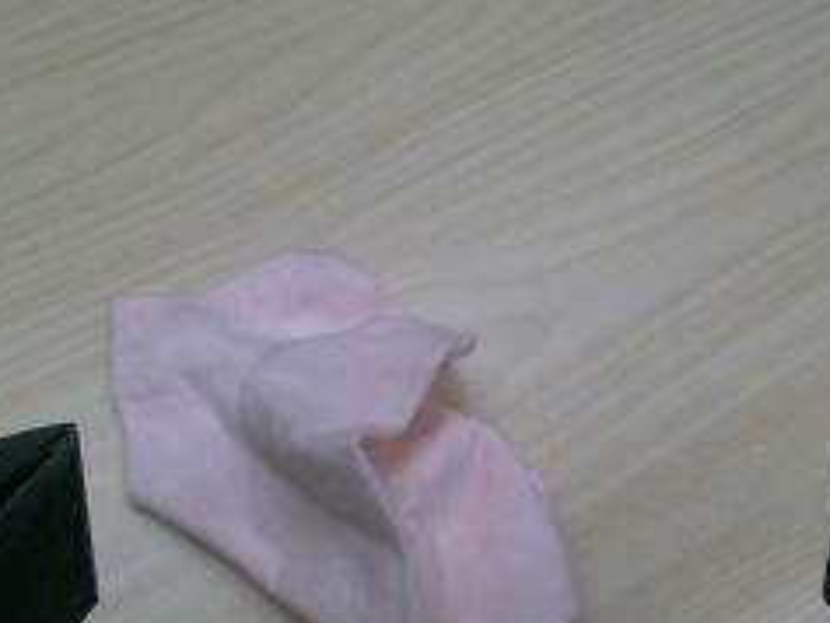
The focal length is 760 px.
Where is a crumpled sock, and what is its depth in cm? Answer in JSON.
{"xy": [348, 463], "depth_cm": 15.6}
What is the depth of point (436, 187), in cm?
23.5
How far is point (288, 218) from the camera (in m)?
0.231
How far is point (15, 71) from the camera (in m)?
0.258
